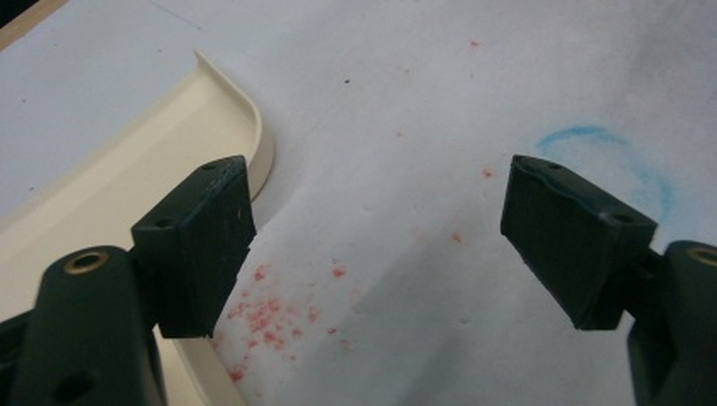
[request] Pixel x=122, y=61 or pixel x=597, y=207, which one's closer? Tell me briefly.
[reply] It looks like pixel x=597, y=207 is nearer.
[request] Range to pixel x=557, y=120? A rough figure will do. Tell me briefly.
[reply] 0.15 metres.
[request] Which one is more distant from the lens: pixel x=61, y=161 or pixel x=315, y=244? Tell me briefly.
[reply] That would be pixel x=61, y=161.
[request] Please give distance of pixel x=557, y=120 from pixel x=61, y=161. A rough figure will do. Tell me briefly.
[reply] Just about 0.26 metres.
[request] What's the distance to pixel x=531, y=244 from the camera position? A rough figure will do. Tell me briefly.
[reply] Roughly 0.09 metres from the viewpoint.
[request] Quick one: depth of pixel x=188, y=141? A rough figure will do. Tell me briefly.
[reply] Estimated at 0.19 metres.
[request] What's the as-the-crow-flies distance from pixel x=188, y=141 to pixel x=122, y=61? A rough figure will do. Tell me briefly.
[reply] 0.11 metres or so.
